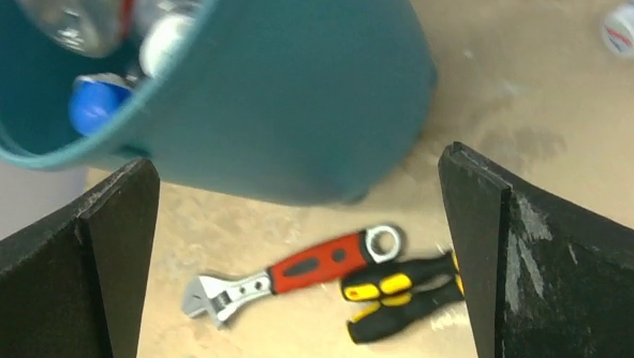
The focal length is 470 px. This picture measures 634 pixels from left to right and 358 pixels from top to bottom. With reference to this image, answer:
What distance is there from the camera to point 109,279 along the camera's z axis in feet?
0.31

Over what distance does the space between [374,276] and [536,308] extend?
0.24 metres

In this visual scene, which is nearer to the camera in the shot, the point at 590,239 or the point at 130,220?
the point at 590,239

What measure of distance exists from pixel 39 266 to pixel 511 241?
0.09 m

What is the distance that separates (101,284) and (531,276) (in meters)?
0.08

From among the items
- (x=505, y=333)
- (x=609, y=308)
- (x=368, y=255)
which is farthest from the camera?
(x=368, y=255)

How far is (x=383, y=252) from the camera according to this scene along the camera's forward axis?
33.6cm

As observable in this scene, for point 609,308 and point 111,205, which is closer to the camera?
point 609,308

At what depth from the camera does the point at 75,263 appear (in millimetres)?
85

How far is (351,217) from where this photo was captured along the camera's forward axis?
0.36 meters

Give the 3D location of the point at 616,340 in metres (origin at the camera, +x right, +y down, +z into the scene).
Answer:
(0.042, 0.023, 0.065)

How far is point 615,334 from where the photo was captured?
2.57 inches

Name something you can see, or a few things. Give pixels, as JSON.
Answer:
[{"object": "bin", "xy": [278, 80]}, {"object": "bottles", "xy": [90, 0]}]

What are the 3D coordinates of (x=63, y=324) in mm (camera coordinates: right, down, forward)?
(-46, 26, 80)

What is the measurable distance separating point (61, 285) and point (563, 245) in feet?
0.28

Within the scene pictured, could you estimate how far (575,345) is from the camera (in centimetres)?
7.4

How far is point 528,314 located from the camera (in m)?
0.09

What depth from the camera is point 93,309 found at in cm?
9.0
